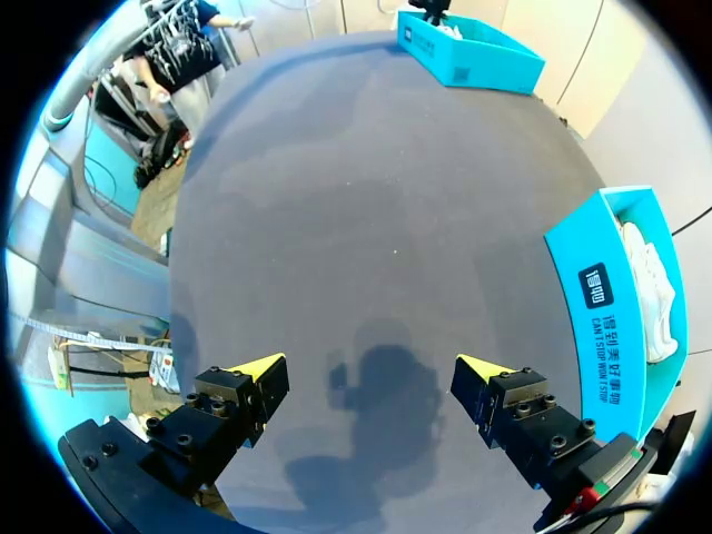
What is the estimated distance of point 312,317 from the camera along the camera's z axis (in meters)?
0.285

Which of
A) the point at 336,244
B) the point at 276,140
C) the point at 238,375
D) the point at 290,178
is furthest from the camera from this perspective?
the point at 276,140

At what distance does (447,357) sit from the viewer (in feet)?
0.868

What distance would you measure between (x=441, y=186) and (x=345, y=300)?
0.717 feet

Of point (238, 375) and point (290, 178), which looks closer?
point (238, 375)

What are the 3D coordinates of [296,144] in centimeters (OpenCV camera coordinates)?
(-13.8, -23.7, 36.6)

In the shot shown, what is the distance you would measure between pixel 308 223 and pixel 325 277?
0.280 feet

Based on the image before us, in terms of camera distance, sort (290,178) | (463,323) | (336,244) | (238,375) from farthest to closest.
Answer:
(290,178), (336,244), (463,323), (238,375)

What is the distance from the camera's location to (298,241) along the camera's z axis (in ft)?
1.027

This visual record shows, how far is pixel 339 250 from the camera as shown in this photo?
1.006ft

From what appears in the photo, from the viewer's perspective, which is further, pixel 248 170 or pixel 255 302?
pixel 248 170

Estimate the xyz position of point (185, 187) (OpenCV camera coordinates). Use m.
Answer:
(-0.408, -0.189, 0.366)

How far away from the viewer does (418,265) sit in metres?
0.296

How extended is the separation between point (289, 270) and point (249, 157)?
0.857 feet

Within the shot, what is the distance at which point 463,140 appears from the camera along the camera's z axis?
1.152 feet

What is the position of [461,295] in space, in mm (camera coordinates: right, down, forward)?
(114, 28, 284)

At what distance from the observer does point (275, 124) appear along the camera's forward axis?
390mm

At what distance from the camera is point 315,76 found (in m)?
0.441

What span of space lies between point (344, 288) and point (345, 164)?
0.201m

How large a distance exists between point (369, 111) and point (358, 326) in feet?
1.293

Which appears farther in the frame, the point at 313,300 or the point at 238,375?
the point at 313,300

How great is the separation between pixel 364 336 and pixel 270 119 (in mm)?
478

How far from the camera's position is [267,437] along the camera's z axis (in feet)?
0.796
